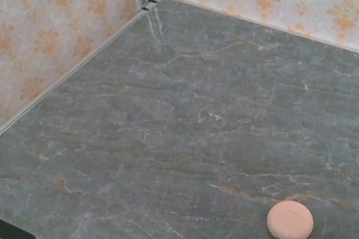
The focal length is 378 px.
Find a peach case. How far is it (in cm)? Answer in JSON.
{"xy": [290, 222], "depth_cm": 41.4}
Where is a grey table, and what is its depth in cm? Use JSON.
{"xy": [230, 124], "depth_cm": 54.0}
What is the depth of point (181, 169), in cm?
51.3
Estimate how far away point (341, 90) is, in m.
0.535
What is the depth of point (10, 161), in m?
0.597
